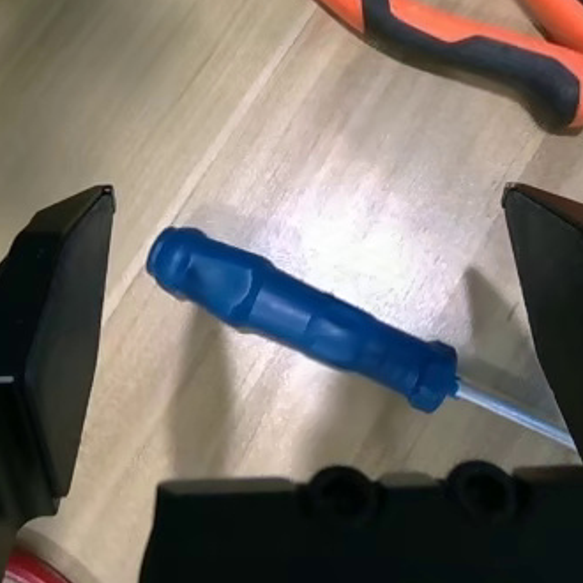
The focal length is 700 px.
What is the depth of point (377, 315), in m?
0.192
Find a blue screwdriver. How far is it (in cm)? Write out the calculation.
Position in the image: (302, 315)
Opposite edges: (350, 371), (375, 317)
Span in pixels = √((375 - 350)² + (371 - 317)²) = 60 px
Real span ≈ 1.6 cm
Distance from the camera = focal length × real span / span in pixels = 700 × 1.6 / 60 = 18.7 cm
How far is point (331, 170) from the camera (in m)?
0.203
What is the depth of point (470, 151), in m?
0.198
